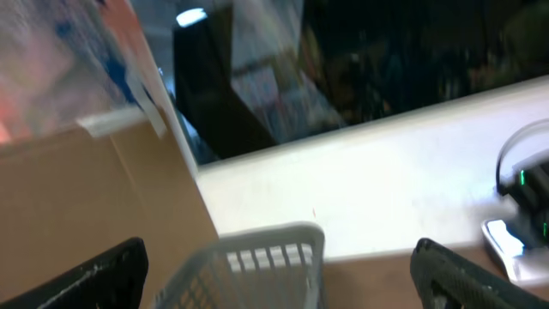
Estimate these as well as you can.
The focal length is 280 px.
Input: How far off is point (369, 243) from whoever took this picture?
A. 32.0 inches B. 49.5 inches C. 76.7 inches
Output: A
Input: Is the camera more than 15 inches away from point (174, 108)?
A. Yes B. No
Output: A
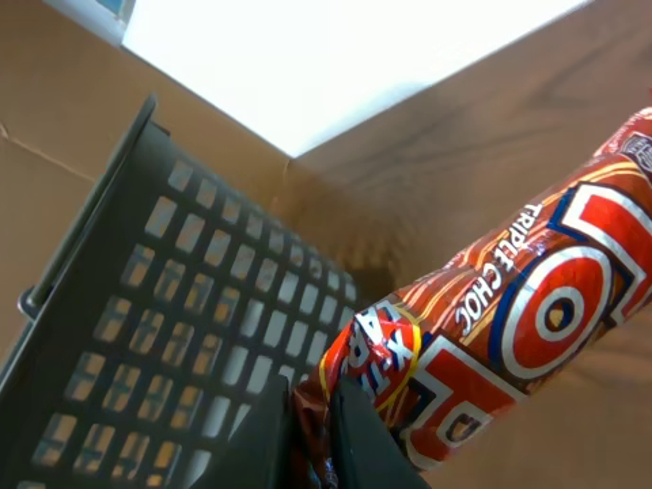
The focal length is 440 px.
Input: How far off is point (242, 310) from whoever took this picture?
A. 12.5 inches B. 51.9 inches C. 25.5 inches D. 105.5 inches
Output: A
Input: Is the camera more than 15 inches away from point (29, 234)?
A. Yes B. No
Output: A
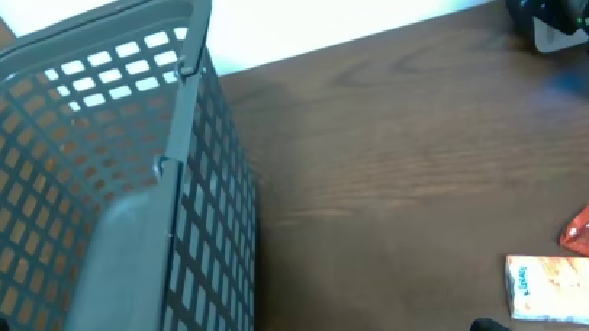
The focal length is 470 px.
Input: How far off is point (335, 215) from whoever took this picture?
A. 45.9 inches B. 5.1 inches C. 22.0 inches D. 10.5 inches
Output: C
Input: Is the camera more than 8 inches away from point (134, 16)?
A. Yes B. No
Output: A
